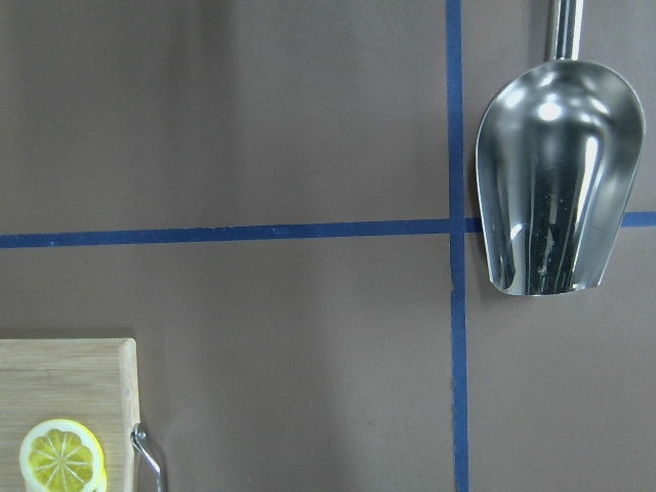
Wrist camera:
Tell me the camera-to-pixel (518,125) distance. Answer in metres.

Somewhere near 0.29 metres.

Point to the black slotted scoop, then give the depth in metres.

I can't spot any black slotted scoop.

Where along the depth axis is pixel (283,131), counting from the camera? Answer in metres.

About 0.33 metres from the camera.

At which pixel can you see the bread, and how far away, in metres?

The camera can't see the bread from here.

